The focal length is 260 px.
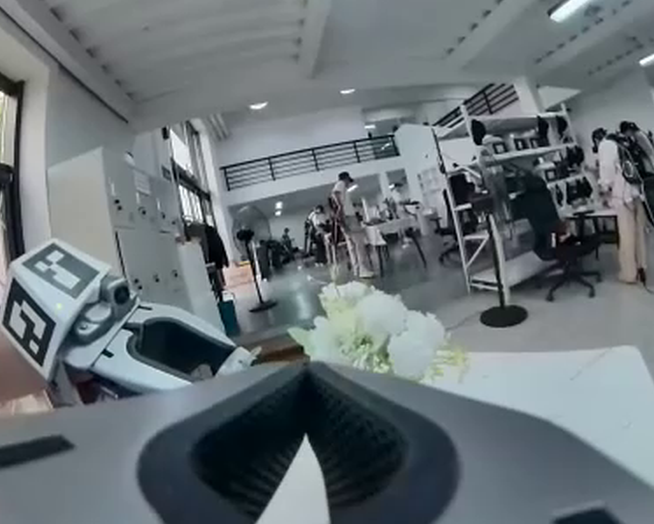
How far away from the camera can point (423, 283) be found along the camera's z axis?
3489 mm

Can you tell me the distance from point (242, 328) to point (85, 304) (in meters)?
2.99

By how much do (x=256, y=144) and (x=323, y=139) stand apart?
122.4cm

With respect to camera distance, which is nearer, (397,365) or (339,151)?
(397,365)

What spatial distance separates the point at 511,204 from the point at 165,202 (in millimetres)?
3273

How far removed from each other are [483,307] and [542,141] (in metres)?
2.19

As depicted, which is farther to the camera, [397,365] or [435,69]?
[435,69]

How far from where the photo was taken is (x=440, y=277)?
351.1 cm

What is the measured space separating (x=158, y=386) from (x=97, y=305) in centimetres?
8.7

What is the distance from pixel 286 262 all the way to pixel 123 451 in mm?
5040

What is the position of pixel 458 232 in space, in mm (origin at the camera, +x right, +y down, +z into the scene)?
(1512, -319, 2878)

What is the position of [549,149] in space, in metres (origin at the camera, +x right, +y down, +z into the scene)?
(2.743, -1.279, 2.531)

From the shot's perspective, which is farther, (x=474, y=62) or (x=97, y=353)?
(x=474, y=62)

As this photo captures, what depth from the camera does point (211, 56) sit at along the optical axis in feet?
6.01

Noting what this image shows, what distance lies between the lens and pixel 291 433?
0.10 m

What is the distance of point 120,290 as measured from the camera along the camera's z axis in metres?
0.19

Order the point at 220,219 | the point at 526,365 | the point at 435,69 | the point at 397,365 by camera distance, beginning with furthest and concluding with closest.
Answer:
1. the point at 220,219
2. the point at 435,69
3. the point at 526,365
4. the point at 397,365

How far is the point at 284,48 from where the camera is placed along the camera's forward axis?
2.01 meters

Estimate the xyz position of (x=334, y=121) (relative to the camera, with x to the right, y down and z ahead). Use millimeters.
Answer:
(157, -2590, 4480)

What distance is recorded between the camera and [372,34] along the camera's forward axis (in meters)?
2.06

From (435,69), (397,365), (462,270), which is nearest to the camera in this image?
(397,365)

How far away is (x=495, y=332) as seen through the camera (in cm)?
199.2

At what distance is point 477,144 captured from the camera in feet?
7.41
